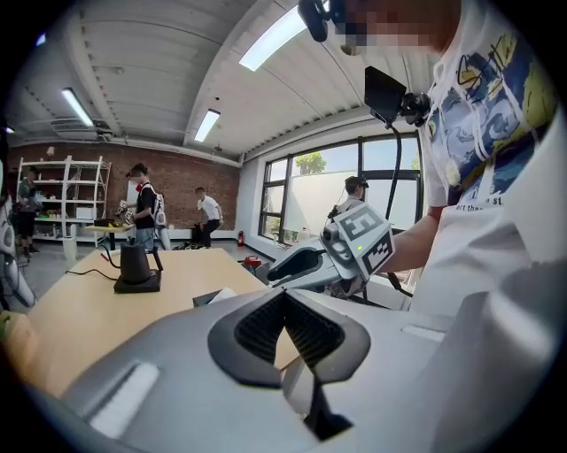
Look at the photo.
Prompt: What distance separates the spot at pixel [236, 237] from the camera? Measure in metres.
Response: 4.3 metres

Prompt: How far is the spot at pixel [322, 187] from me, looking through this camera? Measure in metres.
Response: 2.4 metres

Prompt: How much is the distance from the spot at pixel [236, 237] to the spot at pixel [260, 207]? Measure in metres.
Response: 1.4 metres

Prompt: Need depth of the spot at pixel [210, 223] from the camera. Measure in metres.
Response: 2.7 metres

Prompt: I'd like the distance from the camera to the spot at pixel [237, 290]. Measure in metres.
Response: 0.5 metres

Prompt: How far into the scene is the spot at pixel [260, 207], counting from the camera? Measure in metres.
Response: 3.7 metres

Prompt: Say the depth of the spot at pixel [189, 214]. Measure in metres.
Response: 3.3 metres

